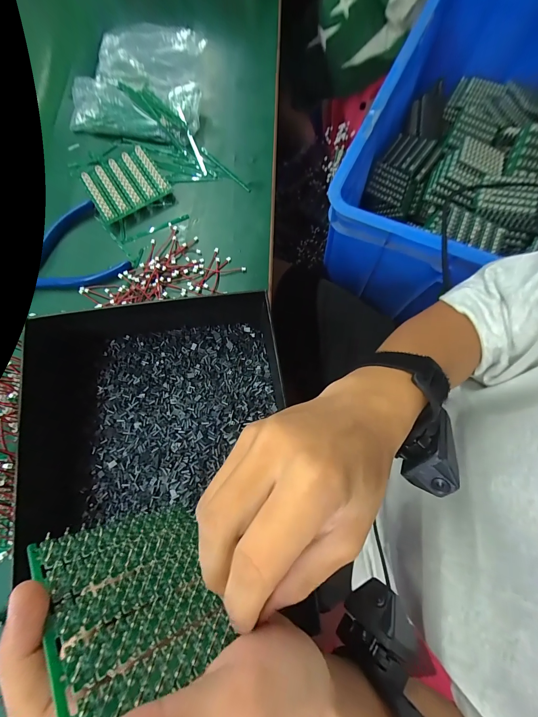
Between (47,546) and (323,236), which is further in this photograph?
(323,236)

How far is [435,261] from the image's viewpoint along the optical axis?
406mm

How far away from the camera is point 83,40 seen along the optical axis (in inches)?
19.41

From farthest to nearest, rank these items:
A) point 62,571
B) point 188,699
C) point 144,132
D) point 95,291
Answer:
point 144,132, point 95,291, point 62,571, point 188,699

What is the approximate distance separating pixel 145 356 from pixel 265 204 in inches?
8.99

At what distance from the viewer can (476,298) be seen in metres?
0.261

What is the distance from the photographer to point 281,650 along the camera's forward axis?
4.70 inches

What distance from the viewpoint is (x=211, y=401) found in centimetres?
25.3

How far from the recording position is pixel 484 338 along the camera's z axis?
245 mm

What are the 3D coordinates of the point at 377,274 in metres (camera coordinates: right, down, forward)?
(0.189, -0.147, 0.514)

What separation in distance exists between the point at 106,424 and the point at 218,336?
121 mm

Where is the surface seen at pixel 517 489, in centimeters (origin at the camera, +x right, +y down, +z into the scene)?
(18.1, 9.5, 21.5)

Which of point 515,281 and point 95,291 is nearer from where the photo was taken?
point 515,281

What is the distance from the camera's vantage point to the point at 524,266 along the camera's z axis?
0.244m

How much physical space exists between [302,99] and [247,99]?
0.702 metres

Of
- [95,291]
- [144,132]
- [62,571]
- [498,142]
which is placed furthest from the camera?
[498,142]

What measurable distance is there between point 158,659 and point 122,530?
6.9 cm

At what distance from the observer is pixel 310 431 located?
0.424 feet

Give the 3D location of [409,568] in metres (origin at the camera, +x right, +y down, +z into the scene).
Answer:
(0.132, 0.197, 0.278)

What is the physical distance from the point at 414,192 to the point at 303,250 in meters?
0.257

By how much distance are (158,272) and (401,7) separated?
3.356 ft

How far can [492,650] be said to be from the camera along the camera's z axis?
0.201 m

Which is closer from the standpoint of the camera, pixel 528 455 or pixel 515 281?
pixel 528 455
